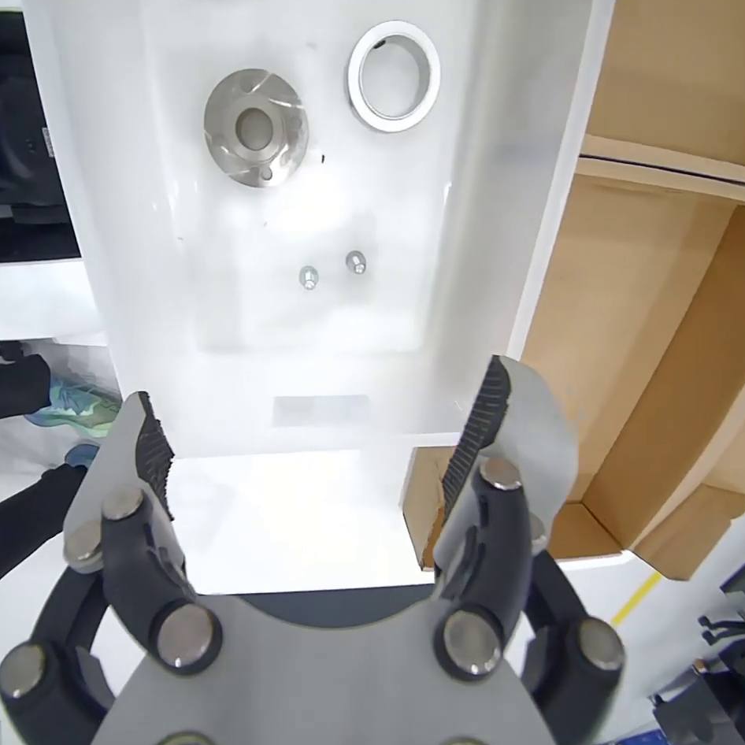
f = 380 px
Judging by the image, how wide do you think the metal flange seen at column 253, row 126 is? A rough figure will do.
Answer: approximately 5 centimetres
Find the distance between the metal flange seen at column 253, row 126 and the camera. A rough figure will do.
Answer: approximately 19 centimetres
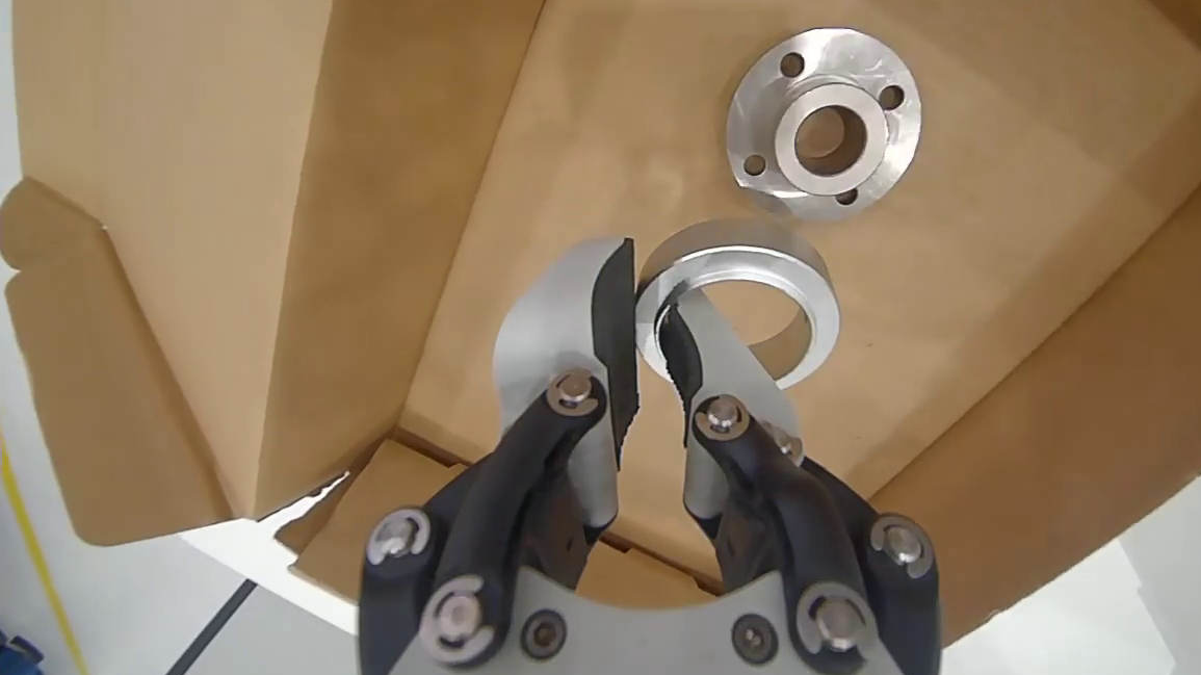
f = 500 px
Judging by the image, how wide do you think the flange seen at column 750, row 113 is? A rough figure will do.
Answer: approximately 6 centimetres
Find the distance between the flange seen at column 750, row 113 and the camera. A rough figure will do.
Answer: approximately 15 centimetres
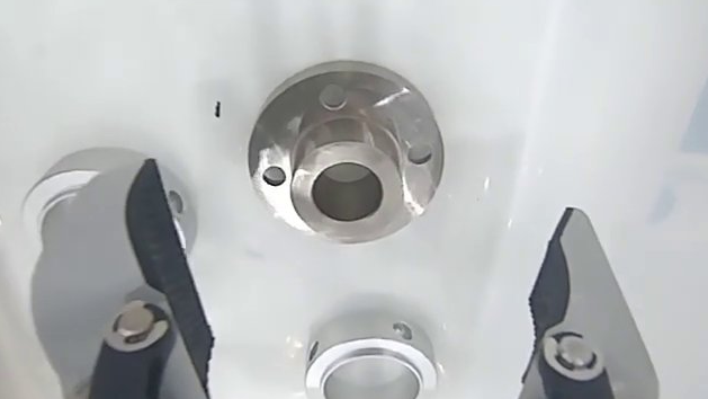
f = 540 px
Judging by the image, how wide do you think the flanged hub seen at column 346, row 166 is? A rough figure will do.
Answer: approximately 5 centimetres
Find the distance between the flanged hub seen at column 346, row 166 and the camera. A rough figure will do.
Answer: approximately 14 centimetres
